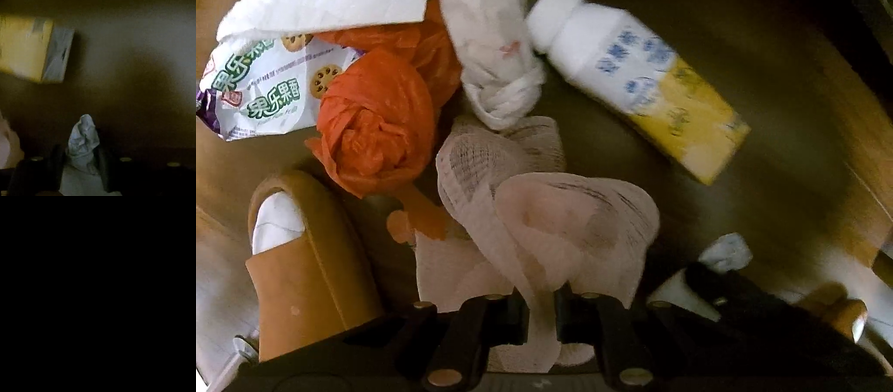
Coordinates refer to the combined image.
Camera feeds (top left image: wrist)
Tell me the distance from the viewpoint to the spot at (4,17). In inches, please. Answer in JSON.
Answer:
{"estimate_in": 5.8}
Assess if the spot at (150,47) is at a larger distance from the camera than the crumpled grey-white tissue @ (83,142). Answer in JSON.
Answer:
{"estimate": true}
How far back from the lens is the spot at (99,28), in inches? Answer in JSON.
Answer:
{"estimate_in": 7.2}
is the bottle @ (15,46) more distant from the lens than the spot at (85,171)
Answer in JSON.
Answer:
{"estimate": true}
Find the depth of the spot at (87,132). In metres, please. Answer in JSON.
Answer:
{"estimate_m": 0.129}
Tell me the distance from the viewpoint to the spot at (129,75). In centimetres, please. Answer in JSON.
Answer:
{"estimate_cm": 18.1}
